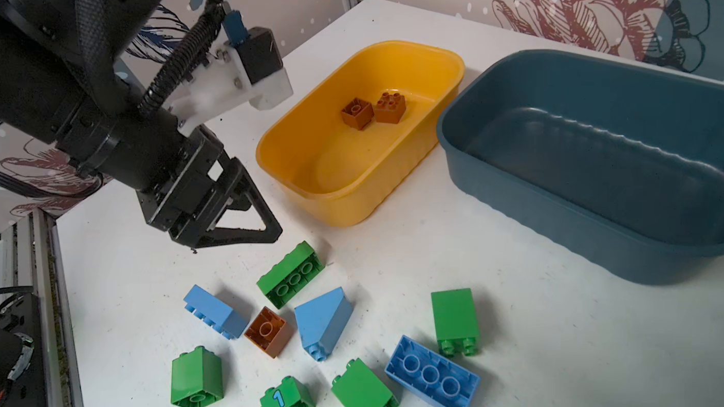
**Question:** Looking at this picture, how long is the yellow plastic tub at (338,168)? Answer in a sentence.
**Answer:** Lengthwise, the yellow plastic tub at (338,168) comes in at around 247 millimeters.

**Question:** Quick one: the green brick at (300,265) or the yellow plastic tub at (338,168), which is farther out from the camera? Answer in a sentence.
**Answer:** Between the green brick at (300,265) and the yellow plastic tub at (338,168), the one that lies farther from the camera is the yellow plastic tub.

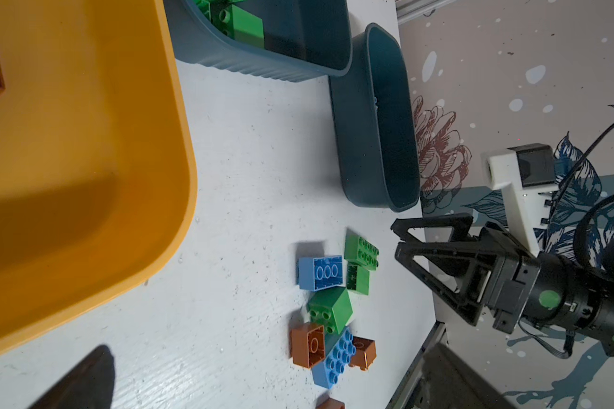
**Question:** Quick one: the green brick at (363,253) or the blue brick at (319,271), which is farther out from the camera? Answer in a sentence.
**Answer:** Between the green brick at (363,253) and the blue brick at (319,271), the one that lies farther from the camera is the green brick.

